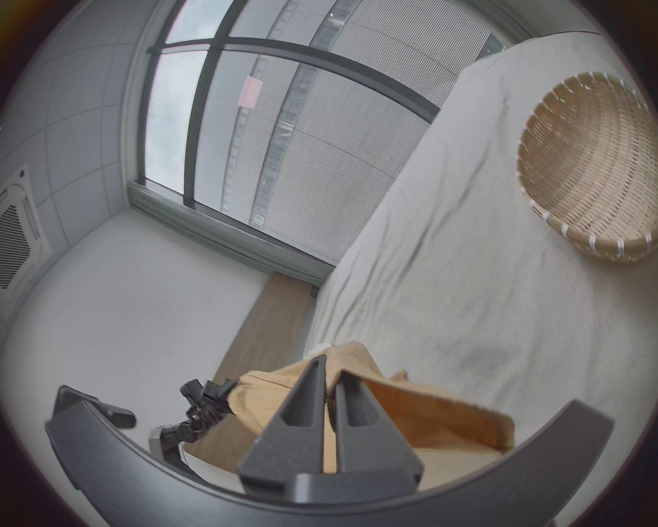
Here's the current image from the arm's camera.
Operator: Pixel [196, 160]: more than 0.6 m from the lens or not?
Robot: yes
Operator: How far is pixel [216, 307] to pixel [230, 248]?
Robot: 0.57 m
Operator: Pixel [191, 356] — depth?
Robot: 0.88 m
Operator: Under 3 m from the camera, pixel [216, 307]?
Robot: yes
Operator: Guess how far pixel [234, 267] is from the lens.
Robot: 1.54 m
